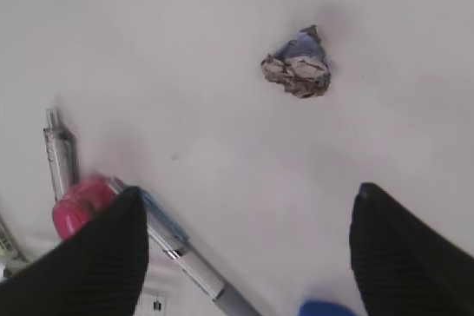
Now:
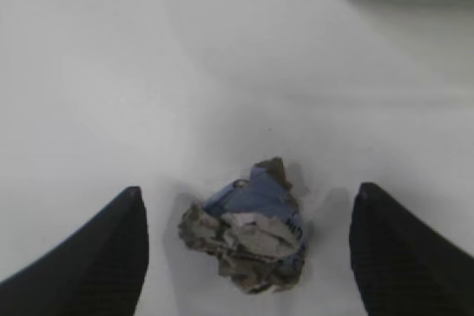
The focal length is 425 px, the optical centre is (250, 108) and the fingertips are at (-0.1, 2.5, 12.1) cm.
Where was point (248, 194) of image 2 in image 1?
[297, 48]
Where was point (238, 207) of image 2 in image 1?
[293, 54]
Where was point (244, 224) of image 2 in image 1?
[297, 62]
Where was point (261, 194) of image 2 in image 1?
[304, 46]
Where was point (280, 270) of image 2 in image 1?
[318, 85]
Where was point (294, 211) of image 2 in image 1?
[323, 55]
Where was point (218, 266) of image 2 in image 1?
[284, 87]
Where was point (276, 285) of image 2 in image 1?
[316, 93]
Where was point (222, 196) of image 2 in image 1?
[283, 50]
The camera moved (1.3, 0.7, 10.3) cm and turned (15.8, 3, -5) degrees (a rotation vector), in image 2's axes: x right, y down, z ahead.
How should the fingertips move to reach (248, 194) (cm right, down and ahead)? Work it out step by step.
In image 1: (297, 48)
Lens distortion: small, but the point shifts too little to triangulate reliably
Estimated depth ≈ 11.9 cm
Right of the camera = (x - centre x) * depth / focal length = (248 - 250) * 11.9 / 425 = -0.1 cm
Down from the camera = (y - centre y) * depth / focal length = (194 - 108) * 11.9 / 425 = 2.4 cm
Offset = (right, down, depth) - fingertips = (-0.1, 2.4, 11.9) - (-0.1, 2.5, 12.1) = (0.0, -0.1, -0.2) cm
Between the fingers? yes
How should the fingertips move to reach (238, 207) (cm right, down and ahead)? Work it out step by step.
In image 1: (293, 54)
Lens distortion: small, but the point shifts too little to triangulate reliably
Estimated depth ≈ 11.8 cm
Right of the camera = (x - centre x) * depth / focal length = (238 - 250) * 11.8 / 425 = -0.3 cm
Down from the camera = (y - centre y) * depth / focal length = (207 - 108) * 11.8 / 425 = 2.7 cm
Offset = (right, down, depth) - fingertips = (-0.3, 2.7, 11.8) - (-0.1, 2.5, 12.1) = (-0.2, 0.2, -0.3) cm
Between the fingers? yes
